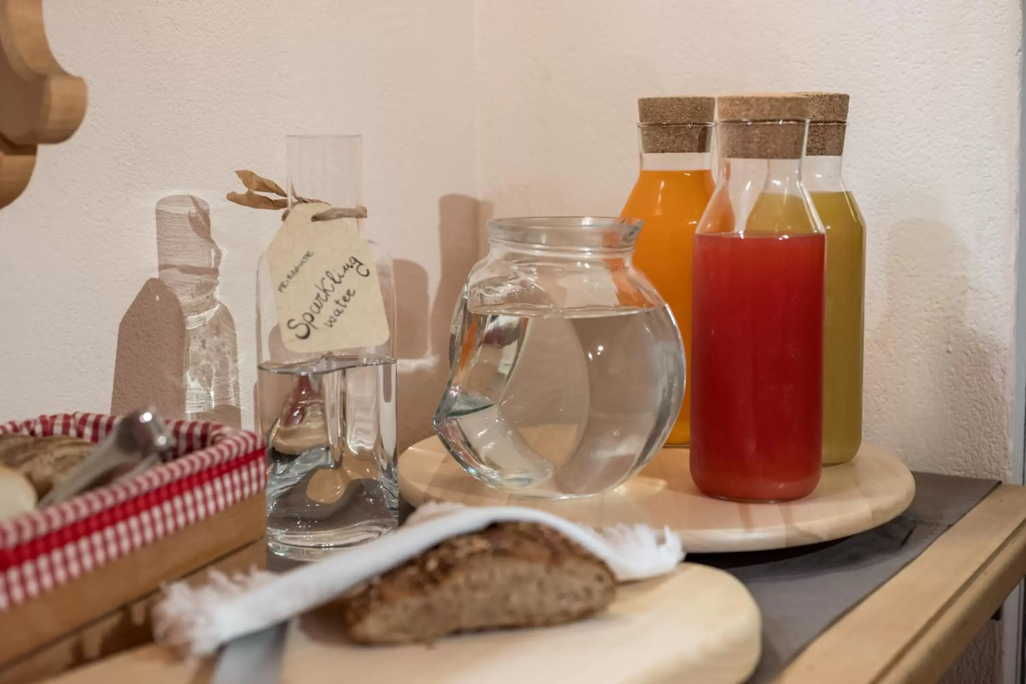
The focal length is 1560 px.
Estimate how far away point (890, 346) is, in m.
1.328
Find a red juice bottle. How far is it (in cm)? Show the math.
Position in the image: (757, 313)
Endpoints: (754, 500), (760, 97)
Size in pixels = √((760 − 754)² + (500 − 97)²) = 403 px
Actual size ≈ 28.9 cm
Distance = focal length × actual size ÷ size in pixels = 1560 × 28.9 ÷ 403 = 111.9 cm
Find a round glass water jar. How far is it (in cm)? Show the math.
Position in the image: (559, 360)
Endpoints: (545, 495), (576, 216)
Size in pixels = √((576 − 545)² + (495 − 216)²) = 281 px
Actual size ≈ 20.2 cm
Distance = focal length × actual size ÷ size in pixels = 1560 × 20.2 ÷ 281 = 112.1 cm
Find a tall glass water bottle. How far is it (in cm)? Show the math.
Position in the image: (327, 360)
Endpoints: (321, 135), (330, 551)
Size in pixels = √((330 − 321)² + (551 − 135)²) = 416 px
Actual size ≈ 29.4 cm
Distance = focal length × actual size ÷ size in pixels = 1560 × 29.4 ÷ 416 = 110.2 cm
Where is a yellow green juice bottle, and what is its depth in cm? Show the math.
Position in the image: (836, 277)
Endpoints: (827, 92), (845, 461)
Size in pixels = √((845 − 827)² + (461 − 92)²) = 369 px
Actual size ≈ 29.1 cm
Distance = focal length × actual size ÷ size in pixels = 1560 × 29.1 ÷ 369 = 123.0 cm
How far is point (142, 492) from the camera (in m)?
0.851
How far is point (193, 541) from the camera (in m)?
0.889
